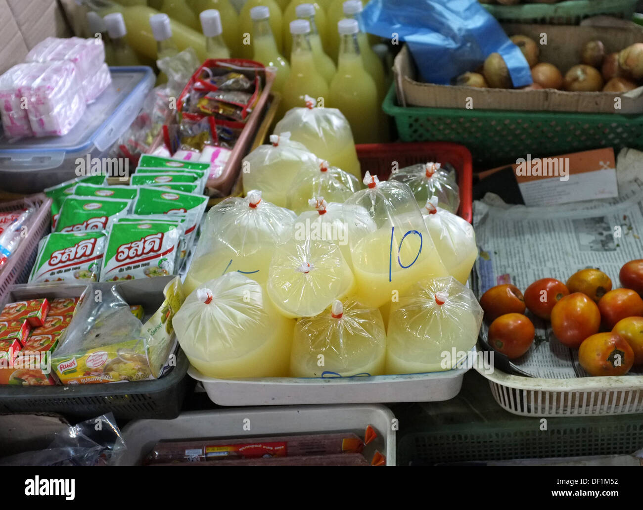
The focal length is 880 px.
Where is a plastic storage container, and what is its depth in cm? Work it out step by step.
Pixel: (260, 426)
Opposite edges: (123, 434), (393, 419)
Size in the image = √((393 − 123)² + (434 − 419)²) = 270 px
True size ≈ 32.9 cm
Depth = focal length × true size / size in the image = 880 × 32.9 / 270 = 107.2 cm
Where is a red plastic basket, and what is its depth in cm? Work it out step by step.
Pixel: (422, 154)
Opposite edges: (355, 147), (472, 176)
Size in the image = √((472 − 355)² + (176 − 147)²) = 121 px
True size ≈ 18.7 cm
Depth = focal length × true size / size in the image = 880 × 18.7 / 121 = 136.0 cm
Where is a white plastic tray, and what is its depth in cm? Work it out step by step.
Pixel: (332, 389)
Opposite edges: (207, 391), (462, 385)
Size in the image = √((462 − 207)² + (391 − 385)²) = 255 px
True size ≈ 29.3 cm
Depth = focal length × true size / size in the image = 880 × 29.3 / 255 = 101.1 cm
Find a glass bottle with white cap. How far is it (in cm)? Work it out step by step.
Pixel: (354, 87)
Opposite edges: (343, 19), (364, 143)
Size in the image = √((364 − 343)² + (143 − 19)²) = 126 px
True size ≈ 20.4 cm
Depth = focal length × true size / size in the image = 880 × 20.4 / 126 = 142.5 cm
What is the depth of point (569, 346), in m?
1.110
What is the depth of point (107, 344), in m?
1.031
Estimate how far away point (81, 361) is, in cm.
101.5
